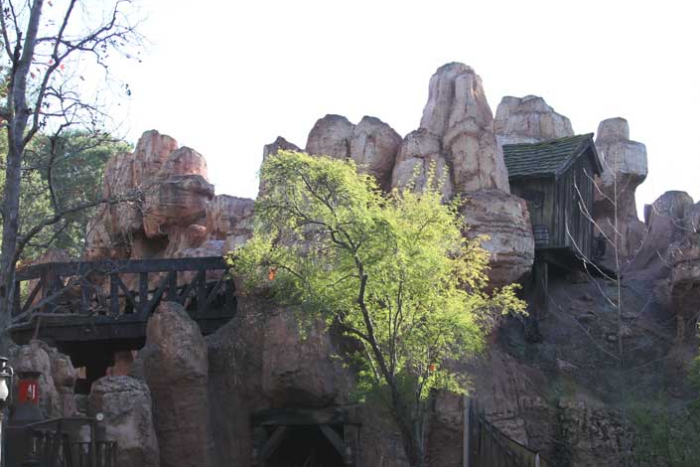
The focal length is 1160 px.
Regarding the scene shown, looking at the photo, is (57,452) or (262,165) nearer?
(57,452)

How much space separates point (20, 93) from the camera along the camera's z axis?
21210 millimetres

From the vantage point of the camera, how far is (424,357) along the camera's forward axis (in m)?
21.5

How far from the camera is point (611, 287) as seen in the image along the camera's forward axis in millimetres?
35519

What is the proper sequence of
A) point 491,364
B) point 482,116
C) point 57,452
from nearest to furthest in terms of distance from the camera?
point 57,452
point 491,364
point 482,116

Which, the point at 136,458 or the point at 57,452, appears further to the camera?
the point at 136,458

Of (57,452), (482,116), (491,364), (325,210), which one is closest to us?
(57,452)

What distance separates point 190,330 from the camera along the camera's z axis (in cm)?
2325

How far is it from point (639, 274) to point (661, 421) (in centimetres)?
1297

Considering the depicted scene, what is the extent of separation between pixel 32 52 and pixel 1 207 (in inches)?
117

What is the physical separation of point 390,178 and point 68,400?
12252 mm

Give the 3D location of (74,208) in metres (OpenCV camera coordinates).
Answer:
(-4.82, -0.44, 20.30)

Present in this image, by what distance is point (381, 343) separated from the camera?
21520 mm

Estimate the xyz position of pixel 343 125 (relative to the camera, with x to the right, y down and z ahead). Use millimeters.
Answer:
(-183, -2824, 30588)

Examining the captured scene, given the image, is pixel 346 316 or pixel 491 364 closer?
pixel 346 316

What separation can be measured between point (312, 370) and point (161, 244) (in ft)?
50.4

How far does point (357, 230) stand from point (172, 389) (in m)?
5.37

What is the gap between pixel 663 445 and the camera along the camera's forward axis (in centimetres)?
2345

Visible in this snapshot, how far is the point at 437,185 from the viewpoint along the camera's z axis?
28474mm

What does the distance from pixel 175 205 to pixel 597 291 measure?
13111 millimetres

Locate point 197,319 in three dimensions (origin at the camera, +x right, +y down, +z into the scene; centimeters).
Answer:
(-349, 196, 2641)

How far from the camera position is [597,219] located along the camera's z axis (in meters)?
38.7

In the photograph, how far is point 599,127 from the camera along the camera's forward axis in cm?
4133
